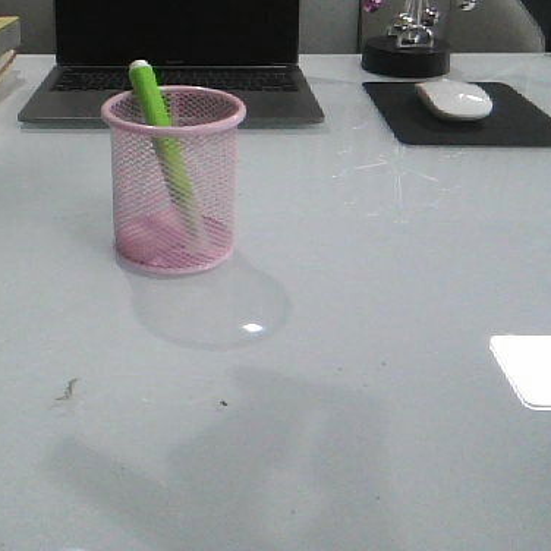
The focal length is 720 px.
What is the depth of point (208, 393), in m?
0.357
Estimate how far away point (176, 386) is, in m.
0.362
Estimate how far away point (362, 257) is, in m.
0.478
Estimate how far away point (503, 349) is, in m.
0.385
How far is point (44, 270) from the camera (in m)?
0.466
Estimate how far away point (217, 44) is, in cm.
88.7
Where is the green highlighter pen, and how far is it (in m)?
(151, 94), 0.468 m
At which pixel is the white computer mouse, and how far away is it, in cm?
(453, 100), 70.6 cm
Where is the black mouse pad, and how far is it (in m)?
(408, 110), 0.756 m
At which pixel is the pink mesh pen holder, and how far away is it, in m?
(175, 148), 0.420 m
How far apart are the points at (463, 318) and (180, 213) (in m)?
0.175
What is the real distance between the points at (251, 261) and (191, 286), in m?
0.049
